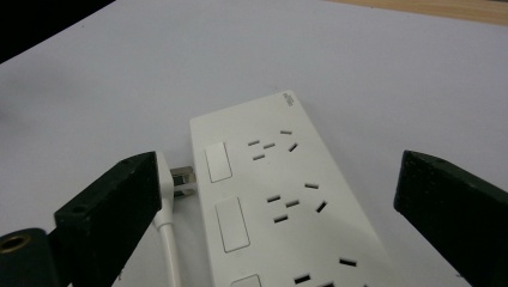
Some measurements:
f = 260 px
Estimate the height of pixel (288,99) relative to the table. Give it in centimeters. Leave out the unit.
2.5

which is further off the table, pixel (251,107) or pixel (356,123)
pixel (251,107)

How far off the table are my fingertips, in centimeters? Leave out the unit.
6.8

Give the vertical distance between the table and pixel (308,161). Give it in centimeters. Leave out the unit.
2.5

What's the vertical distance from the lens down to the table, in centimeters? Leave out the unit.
16.1

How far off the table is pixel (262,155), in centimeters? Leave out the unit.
2.5

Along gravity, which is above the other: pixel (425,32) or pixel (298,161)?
pixel (298,161)

